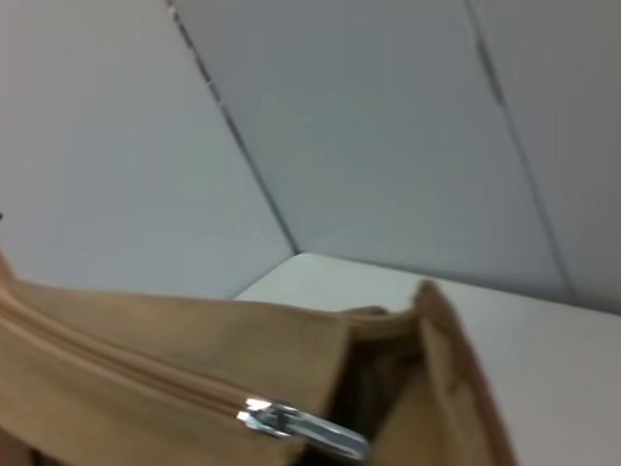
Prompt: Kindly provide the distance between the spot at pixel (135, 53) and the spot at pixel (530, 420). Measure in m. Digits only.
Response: 0.548

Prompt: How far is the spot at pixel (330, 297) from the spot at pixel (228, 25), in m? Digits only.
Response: 0.289

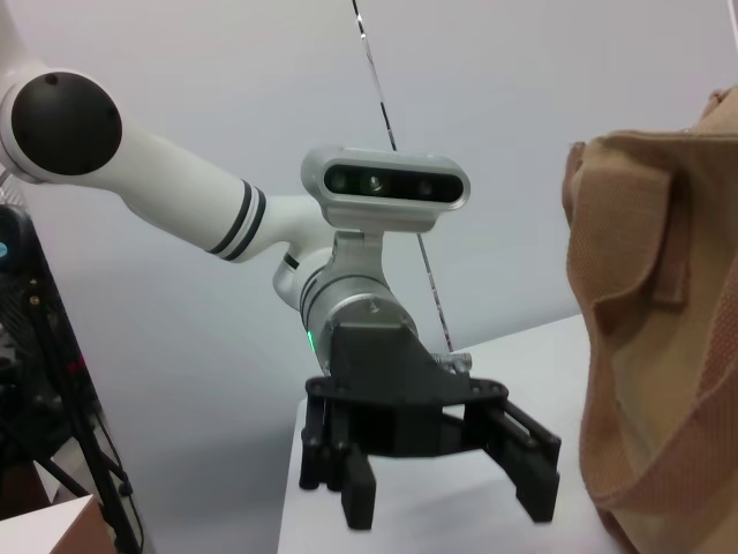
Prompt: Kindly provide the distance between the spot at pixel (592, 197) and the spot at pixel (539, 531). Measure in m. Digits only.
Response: 0.221

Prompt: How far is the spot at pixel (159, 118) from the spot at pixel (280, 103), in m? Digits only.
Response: 0.138

